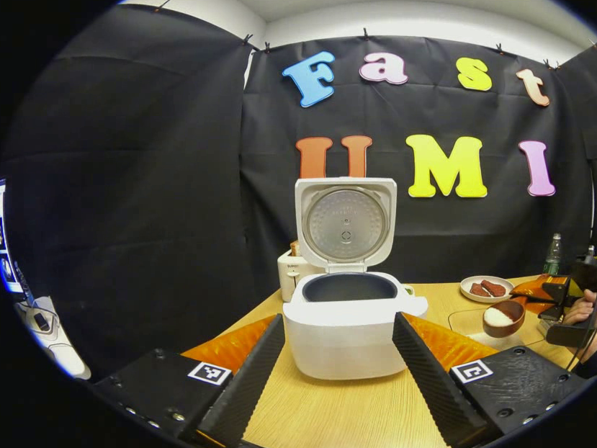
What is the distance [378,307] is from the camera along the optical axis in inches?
11.34

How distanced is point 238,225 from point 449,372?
967 mm

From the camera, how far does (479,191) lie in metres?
0.709

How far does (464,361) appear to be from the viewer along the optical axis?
0.060m

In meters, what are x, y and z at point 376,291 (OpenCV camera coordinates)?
(0.164, 0.170, 0.461)

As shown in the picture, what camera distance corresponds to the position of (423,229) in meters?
0.806

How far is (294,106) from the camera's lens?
0.922 metres

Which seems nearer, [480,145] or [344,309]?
[344,309]

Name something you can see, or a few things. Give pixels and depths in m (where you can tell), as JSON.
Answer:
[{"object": "white rice cooker", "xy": [350, 333], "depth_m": 0.266}, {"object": "white toaster", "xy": [289, 271], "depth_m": 0.642}, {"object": "clear rice container", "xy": [472, 318]}, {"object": "brown wooden spoon", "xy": [502, 317], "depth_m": 0.227}]

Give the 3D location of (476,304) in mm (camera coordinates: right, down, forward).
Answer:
(510, 286, 492)

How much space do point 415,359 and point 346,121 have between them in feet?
3.232

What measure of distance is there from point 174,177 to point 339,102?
29.95 inches

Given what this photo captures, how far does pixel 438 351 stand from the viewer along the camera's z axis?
75 millimetres

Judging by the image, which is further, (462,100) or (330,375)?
(462,100)

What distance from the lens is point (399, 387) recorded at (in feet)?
0.876

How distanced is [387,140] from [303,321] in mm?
851

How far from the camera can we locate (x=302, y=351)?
0.297 meters

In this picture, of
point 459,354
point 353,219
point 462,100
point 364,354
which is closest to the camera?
point 459,354
